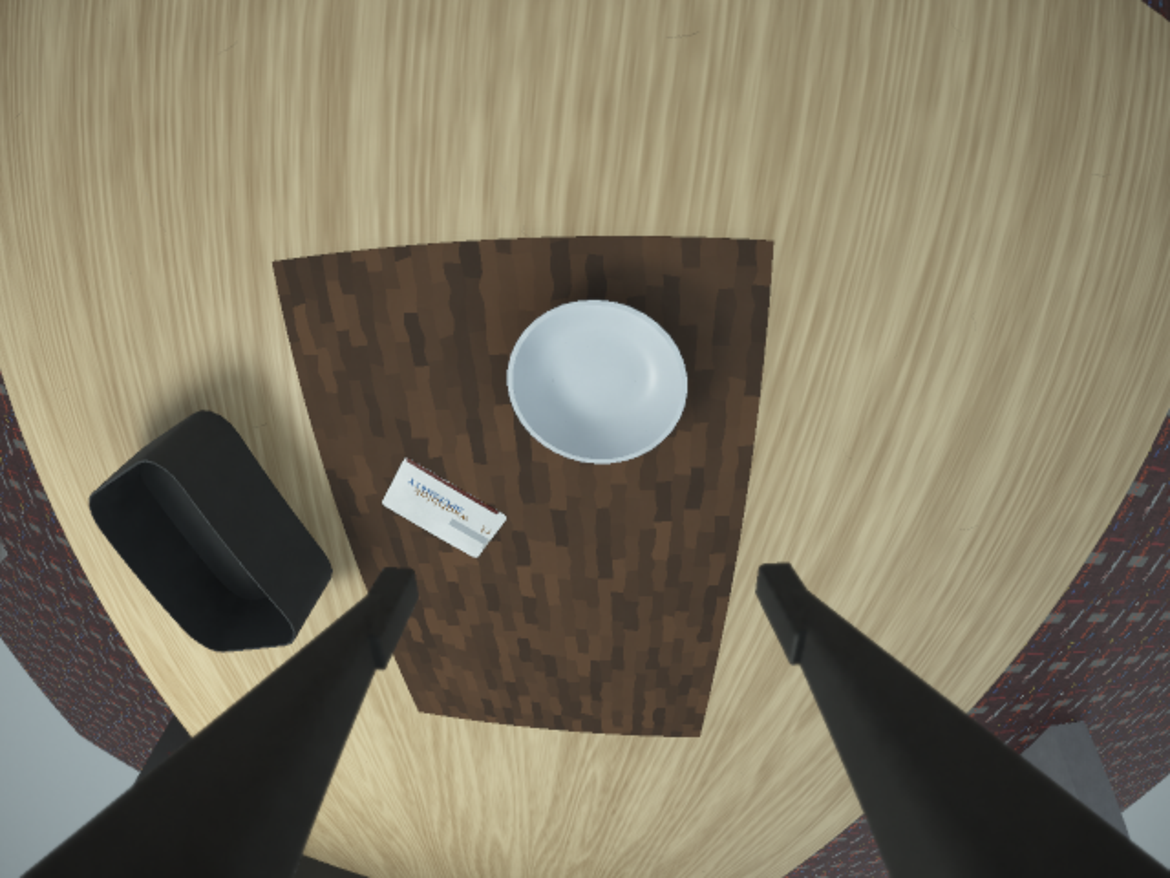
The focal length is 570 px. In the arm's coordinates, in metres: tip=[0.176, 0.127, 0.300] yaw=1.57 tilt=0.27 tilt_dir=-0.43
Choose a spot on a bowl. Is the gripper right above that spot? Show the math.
Bowl: at (596, 381)
Where the gripper would land: (632, 277)
Error right in the picture ≈ -0.019 m
Error up in the picture ≈ -0.064 m
Picture right, in the arm's axes = (cos(yaw), sin(yaw)) = (cos(1.57), sin(1.57)) = (0.001, 1.000)
Picture up, in the arm's axes = (-sin(yaw), cos(yaw)) = (-1.000, 0.001)
Move = error right × picture right + error up × picture up = -0.019 × (0.001, 1.000) + (-0.064) × (-1.000, 0.001) = (0.064, -0.019) m
Goal = tip + move = (0.176, 0.127) + (0.064, -0.019) = (0.240, 0.108) m
Length of the move = √(0.064² + (-0.019)²) = 0.067 m
Lined up (within 0.02 m)? 0.067 ≥ 0.02, so no
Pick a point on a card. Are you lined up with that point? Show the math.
Card: at (443, 509)
Where the gripper would land: (632, 277)
Error right in the picture ≈ -0.134 m
Error up in the picture ≈ -0.174 m
Picture right, in the arm's axes = (cos(yaw), sin(yaw)) = (cos(1.57), sin(1.57)) = (0.001, 1.000)
Picture up, in the arm's axes = (-sin(yaw), cos(yaw)) = (-1.000, 0.001)
Move = error right × picture right + error up × picture up = -0.134 × (0.001, 1.000) + (-0.174) × (-1.000, 0.001) = (0.174, -0.134) m
Goal = tip + move = (0.176, 0.127) + (0.174, -0.134) = (0.350, -0.007) m
Length of the move = √(0.174² + (-0.134)²) = 0.220 m
Lined up (within 0.02 m)? 0.220 ≥ 0.02, so no
